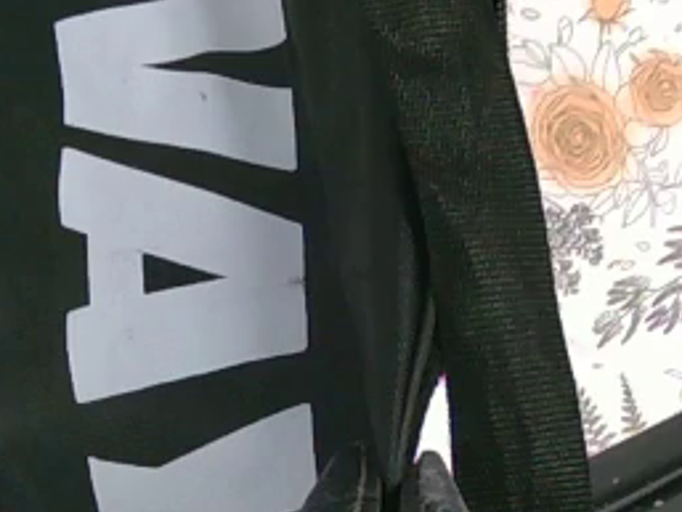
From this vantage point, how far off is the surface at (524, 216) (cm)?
14.4
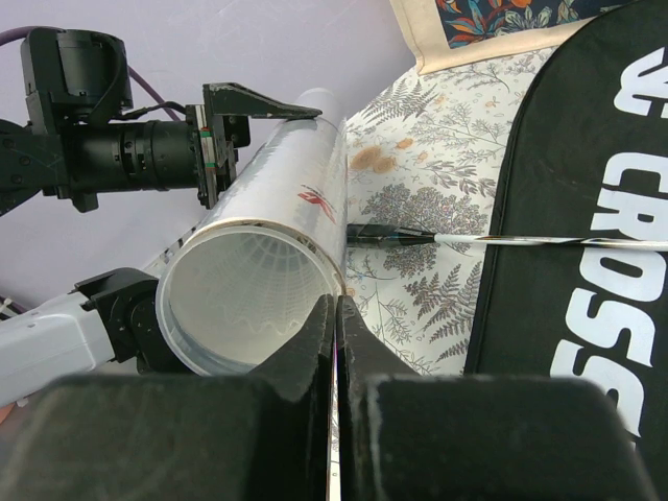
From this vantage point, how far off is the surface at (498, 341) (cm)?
28.8
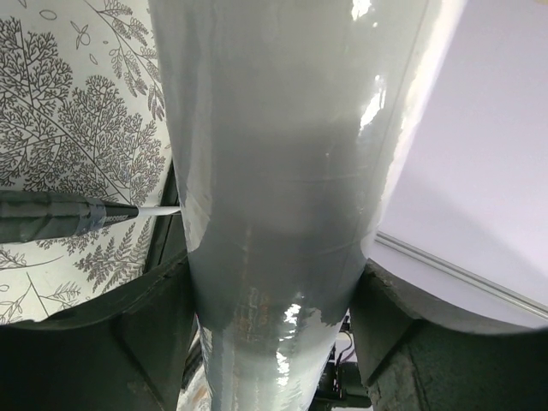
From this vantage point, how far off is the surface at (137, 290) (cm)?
9.1
